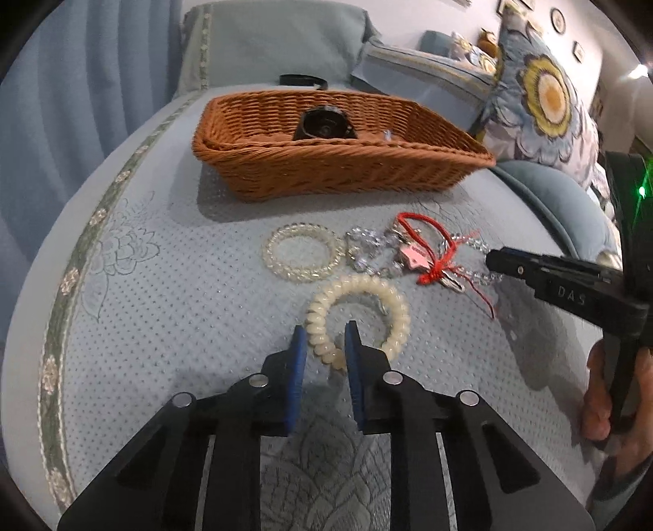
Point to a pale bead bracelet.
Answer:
(304,257)

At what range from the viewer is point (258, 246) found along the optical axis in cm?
16.8

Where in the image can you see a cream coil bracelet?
[359, 289]

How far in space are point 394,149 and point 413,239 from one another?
2.68 inches

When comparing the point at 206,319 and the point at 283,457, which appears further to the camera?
the point at 206,319

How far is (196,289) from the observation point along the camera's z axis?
140mm

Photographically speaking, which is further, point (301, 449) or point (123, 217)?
point (123, 217)

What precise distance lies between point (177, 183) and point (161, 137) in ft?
0.69

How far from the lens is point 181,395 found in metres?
0.06

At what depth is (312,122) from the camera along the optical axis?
0.680 feet

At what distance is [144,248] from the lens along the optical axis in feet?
0.51

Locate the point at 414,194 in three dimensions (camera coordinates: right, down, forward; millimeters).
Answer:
(89, -77, 236)

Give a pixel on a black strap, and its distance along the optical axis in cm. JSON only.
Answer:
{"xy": [302, 79], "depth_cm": 74.1}

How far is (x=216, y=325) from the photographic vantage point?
0.418 feet

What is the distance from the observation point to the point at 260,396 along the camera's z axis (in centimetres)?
6.9

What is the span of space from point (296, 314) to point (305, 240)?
0.194 feet

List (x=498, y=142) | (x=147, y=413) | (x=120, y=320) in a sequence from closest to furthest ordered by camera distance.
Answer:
1. (x=147, y=413)
2. (x=120, y=320)
3. (x=498, y=142)

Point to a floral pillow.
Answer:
(543, 93)

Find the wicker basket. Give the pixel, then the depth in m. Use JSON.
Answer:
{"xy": [327, 175], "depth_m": 0.187}

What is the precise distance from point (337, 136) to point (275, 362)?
0.22m

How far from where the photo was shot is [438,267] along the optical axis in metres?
0.16

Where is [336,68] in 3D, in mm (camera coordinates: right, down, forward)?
(46, -854, 815)
